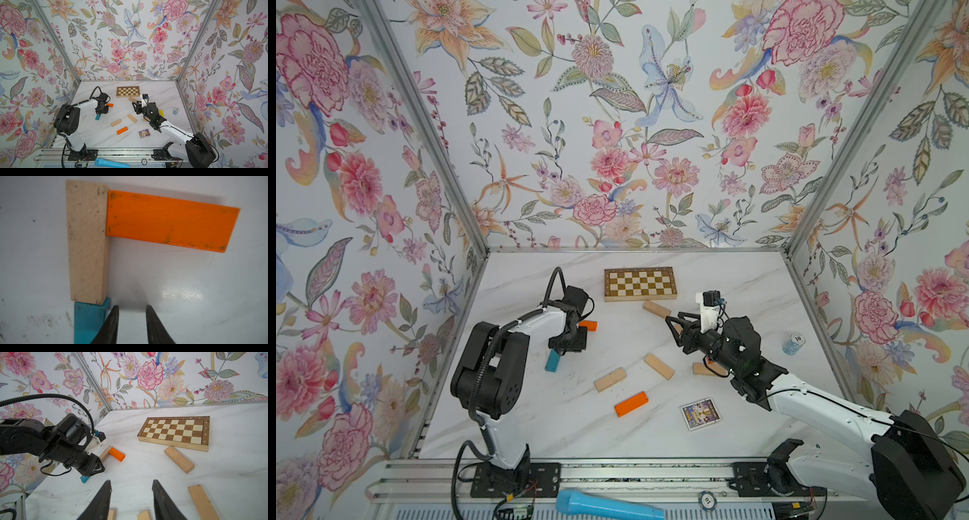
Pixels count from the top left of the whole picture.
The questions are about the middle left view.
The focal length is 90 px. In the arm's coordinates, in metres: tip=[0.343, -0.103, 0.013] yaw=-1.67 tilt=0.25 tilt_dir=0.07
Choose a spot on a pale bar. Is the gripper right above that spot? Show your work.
Pale bar: pixel (86, 241)
Spot straight below the gripper: (133, 308)
Error right in the picture: about -0.034 m
Error up in the picture: about 0.066 m
Picture right, in the arm's axes = (cos(yaw), sin(yaw)) = (cos(-1.67), sin(-1.67)) = (-0.099, -0.995)
Picture up, in the arm's axes = (-sin(yaw), cos(yaw)) = (0.995, -0.099)
Move = error right * picture right + error up * picture up = -0.034 * (-0.099, -0.995) + 0.066 * (0.995, -0.099) = (0.069, 0.027) m
New position = tip + move = (0.343, -0.103) + (0.069, 0.027) = (0.412, -0.076) m
Distance to move = sqrt(0.069^2 + 0.027^2) = 0.074 m
Lined up (within 0.02 m)? 0.074 >= 0.02, so no
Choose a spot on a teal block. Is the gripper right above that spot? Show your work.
Teal block: pixel (88, 322)
Spot straight below the gripper: (133, 308)
Error right in the picture: about -0.041 m
Error up in the picture: about -0.005 m
Picture right, in the arm's axes = (cos(yaw), sin(yaw)) = (cos(-1.67), sin(-1.67)) = (-0.099, -0.995)
Picture up, in the arm's axes = (-sin(yaw), cos(yaw)) = (0.995, -0.099)
Move = error right * picture right + error up * picture up = -0.041 * (-0.099, -0.995) + (-0.005) * (0.995, -0.099) = (-0.001, 0.041) m
New position = tip + move = (0.343, -0.103) + (-0.001, 0.041) = (0.342, -0.062) m
Distance to move = sqrt((-0.001)^2 + 0.041^2) = 0.041 m
Lined up (within 0.02 m)? 0.041 >= 0.02, so no
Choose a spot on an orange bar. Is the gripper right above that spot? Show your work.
Orange bar: pixel (171, 221)
Spot straight below the gripper: (133, 308)
Error right in the picture: about 0.028 m
Error up in the picture: about 0.079 m
Picture right, in the arm's axes = (cos(yaw), sin(yaw)) = (cos(-1.67), sin(-1.67)) = (-0.099, -0.995)
Picture up, in the arm's axes = (-sin(yaw), cos(yaw)) = (0.995, -0.099)
Move = error right * picture right + error up * picture up = 0.028 * (-0.099, -0.995) + 0.079 * (0.995, -0.099) = (0.076, -0.036) m
New position = tip + move = (0.343, -0.103) + (0.076, -0.036) = (0.419, -0.139) m
Distance to move = sqrt(0.076^2 + (-0.036)^2) = 0.084 m
Lined up (within 0.02 m)? 0.084 >= 0.02, so no
